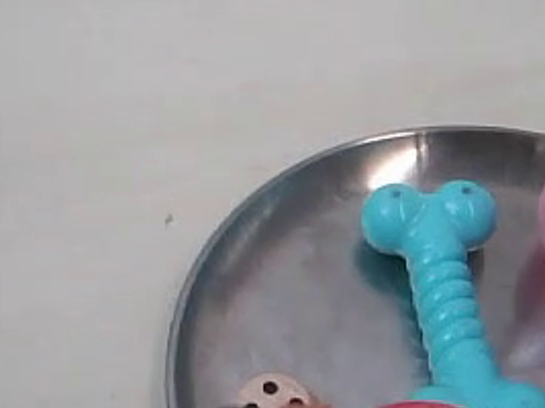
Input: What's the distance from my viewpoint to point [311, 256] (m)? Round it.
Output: Maybe 0.44 metres.
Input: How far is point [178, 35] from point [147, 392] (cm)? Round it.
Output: They're about 23 centimetres apart.
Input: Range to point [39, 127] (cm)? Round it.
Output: Roughly 50 centimetres from the viewpoint.
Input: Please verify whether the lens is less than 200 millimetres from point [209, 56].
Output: No
